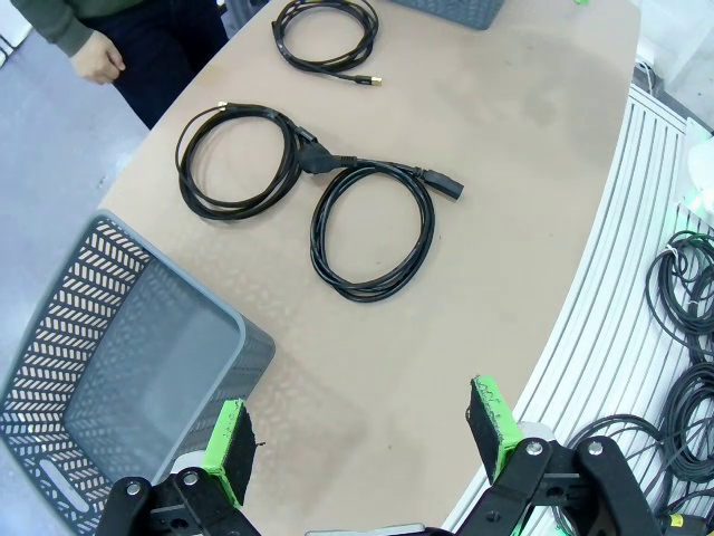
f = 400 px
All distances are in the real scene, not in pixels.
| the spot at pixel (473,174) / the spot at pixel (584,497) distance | 43 centimetres. |
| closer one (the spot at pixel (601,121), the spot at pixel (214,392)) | The spot at pixel (214,392). |
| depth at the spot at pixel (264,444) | 41 centimetres. |
